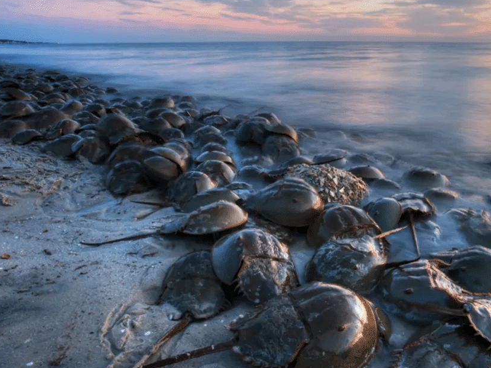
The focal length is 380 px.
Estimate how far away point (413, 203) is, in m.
3.086
